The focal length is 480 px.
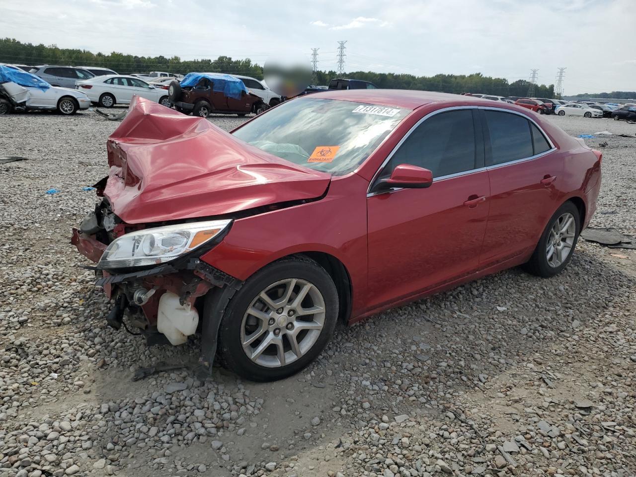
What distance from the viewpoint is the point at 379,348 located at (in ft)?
11.1

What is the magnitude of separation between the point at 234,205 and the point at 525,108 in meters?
3.26

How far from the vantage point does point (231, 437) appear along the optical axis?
8.23ft

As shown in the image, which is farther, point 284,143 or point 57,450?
point 284,143

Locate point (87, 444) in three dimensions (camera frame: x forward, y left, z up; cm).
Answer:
(237, 115, -103)

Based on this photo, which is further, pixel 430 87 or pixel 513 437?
pixel 430 87

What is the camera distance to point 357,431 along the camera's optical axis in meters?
2.60

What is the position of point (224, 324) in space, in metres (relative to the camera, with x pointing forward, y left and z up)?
(2.62, 0.51, -0.47)

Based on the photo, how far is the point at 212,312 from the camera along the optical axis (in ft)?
8.48

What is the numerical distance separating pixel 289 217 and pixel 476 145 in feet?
6.13

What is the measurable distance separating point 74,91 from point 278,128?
16.5m

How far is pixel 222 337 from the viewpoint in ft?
8.66

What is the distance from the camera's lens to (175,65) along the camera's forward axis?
4706 cm

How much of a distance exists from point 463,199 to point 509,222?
2.28ft

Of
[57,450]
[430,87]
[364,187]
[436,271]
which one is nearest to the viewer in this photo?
[57,450]

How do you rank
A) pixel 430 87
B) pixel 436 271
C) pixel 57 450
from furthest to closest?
1. pixel 430 87
2. pixel 436 271
3. pixel 57 450

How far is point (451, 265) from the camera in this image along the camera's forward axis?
12.1 feet

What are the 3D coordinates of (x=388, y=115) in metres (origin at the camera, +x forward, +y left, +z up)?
(3.47, -0.51, 0.90)

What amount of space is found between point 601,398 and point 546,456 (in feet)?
2.56

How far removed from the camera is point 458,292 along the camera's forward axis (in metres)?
4.33

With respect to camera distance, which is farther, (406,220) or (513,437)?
(406,220)

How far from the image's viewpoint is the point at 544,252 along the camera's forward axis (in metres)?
4.51

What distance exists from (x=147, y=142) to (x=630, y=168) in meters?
12.0
